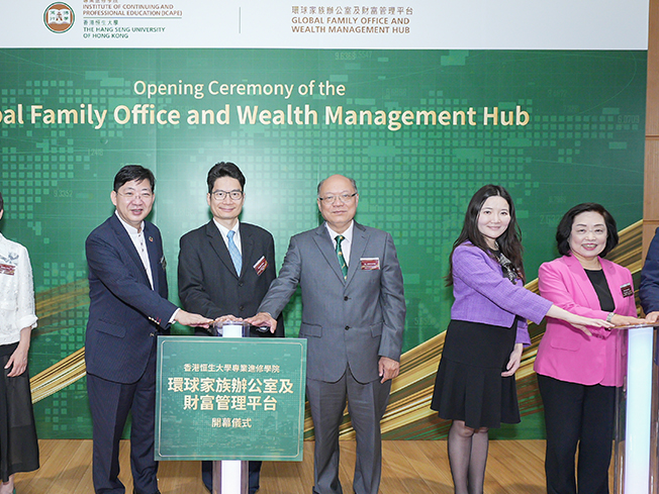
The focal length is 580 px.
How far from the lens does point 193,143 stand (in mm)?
3963

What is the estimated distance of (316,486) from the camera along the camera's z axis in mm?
2882

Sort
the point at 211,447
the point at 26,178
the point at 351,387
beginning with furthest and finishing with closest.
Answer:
1. the point at 26,178
2. the point at 351,387
3. the point at 211,447

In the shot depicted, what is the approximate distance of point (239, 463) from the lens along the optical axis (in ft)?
7.48

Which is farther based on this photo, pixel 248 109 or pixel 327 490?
pixel 248 109

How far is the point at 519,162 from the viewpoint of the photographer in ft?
14.2

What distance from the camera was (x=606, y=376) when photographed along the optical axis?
287 centimetres

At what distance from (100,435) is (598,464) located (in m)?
2.38

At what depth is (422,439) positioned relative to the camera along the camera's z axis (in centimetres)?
428

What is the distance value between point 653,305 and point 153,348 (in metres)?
2.35

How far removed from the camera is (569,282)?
2926 mm

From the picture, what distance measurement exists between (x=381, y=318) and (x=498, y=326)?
1.72ft

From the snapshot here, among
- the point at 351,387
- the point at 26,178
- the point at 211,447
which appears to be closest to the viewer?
the point at 211,447

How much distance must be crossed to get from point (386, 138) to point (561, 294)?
1.77 meters

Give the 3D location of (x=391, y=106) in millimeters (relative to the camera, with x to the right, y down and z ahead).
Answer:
(394, -959, 4193)

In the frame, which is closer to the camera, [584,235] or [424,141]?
[584,235]

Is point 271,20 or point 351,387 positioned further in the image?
point 271,20

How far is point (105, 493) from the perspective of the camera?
264 cm

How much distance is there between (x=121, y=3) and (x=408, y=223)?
8.13ft

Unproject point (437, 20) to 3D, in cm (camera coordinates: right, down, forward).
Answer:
(69, -153, 422)

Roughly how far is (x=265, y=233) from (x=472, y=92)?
2.09 metres

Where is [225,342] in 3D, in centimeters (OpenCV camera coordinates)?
(-40, 37, 218)

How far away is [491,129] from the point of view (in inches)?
170
